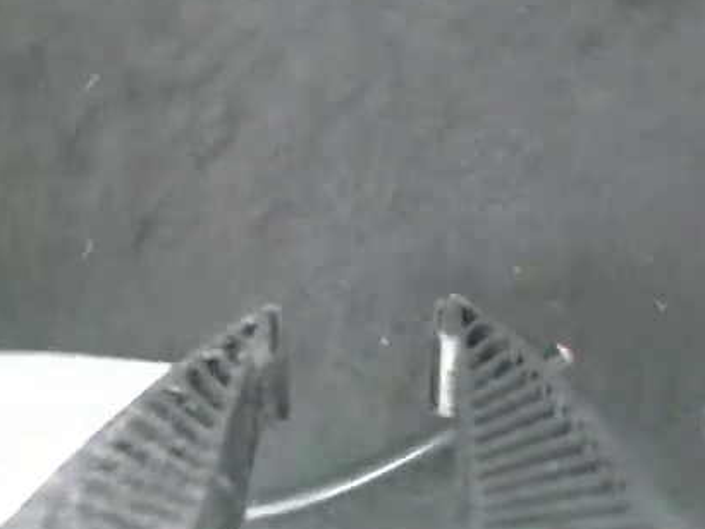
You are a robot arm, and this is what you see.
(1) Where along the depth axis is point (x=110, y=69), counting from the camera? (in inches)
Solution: It's about 6.6 inches away.
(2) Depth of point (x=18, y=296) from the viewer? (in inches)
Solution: It's about 6.6 inches away.
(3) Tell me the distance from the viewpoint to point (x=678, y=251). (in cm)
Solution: 17.0 centimeters.
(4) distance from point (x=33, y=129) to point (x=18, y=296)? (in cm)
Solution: I get 3.6 centimeters.
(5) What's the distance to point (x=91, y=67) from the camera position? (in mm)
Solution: Approximately 169 millimeters.
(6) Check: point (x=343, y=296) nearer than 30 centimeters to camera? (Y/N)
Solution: Y
